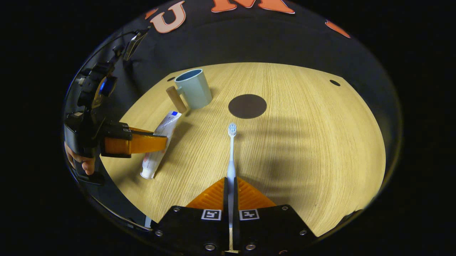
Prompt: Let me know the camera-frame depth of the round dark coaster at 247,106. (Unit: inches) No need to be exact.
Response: about 11 in

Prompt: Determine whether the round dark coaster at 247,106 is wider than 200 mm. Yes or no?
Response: no

